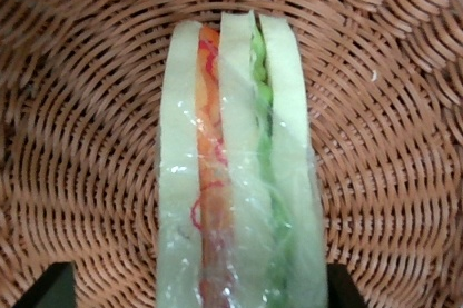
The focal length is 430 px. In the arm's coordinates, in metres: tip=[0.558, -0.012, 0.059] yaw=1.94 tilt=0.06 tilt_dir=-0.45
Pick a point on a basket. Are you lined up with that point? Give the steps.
Basket: pixel (22, 51)
Where the gripper would land: (202, 270)
Error right in the picture: about -0.082 m
Error up in the picture: about 0.081 m
Picture right, in the arm's axes = (cos(yaw), sin(yaw)) = (cos(1.94), sin(1.94)) = (-0.361, 0.933)
Picture up, in the arm's axes = (-sin(yaw), cos(yaw)) = (-0.933, -0.361)
Move = error right * picture right + error up * picture up = -0.082 * (-0.361, 0.933) + 0.081 * (-0.933, -0.361) = (-0.046, -0.106) m
New position = tip + move = (0.558, -0.012) + (-0.046, -0.106) = (0.512, -0.118) m
Distance to move = sqrt((-0.046)^2 + (-0.106)^2) = 0.116 m
Lined up (within 0.02 m)? 0.116 >= 0.02, so no
